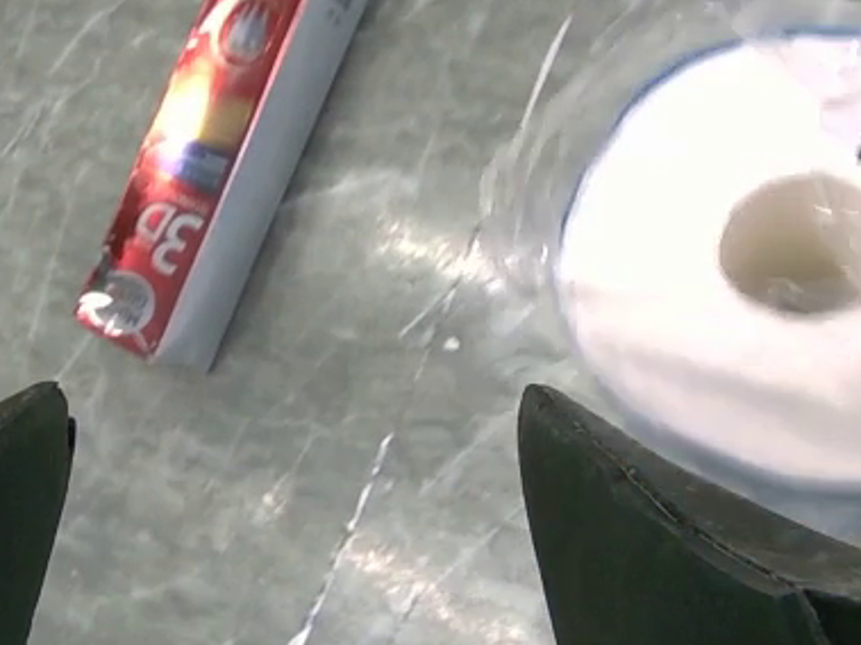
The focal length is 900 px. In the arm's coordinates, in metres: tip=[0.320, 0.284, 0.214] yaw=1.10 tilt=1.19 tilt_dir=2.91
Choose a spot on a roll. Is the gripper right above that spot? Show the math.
Roll: at (791, 273)
Spot straight below the gripper: (600, 470)
Offset right in the image ≈ 0.072 m
Offset up in the image ≈ 0.037 m
Image right, in the arm's axes = (cos(yaw), sin(yaw)) = (cos(1.10), sin(1.10)) = (0.454, 0.891)
Image up, in the arm's axes = (-sin(yaw), cos(yaw)) = (-0.891, 0.454)
Move = offset right · image right + offset up · image up = 0.072 · (0.454, 0.891) + 0.037 · (-0.891, 0.454) = (0.000, 0.081) m
New position = tip + move = (0.320, 0.284) + (0.000, 0.081) = (0.320, 0.365) m
Distance to move = √(0.000² + 0.081²) = 0.081 m
Lined up (within 0.02 m)? 0.081 ≥ 0.02, so no
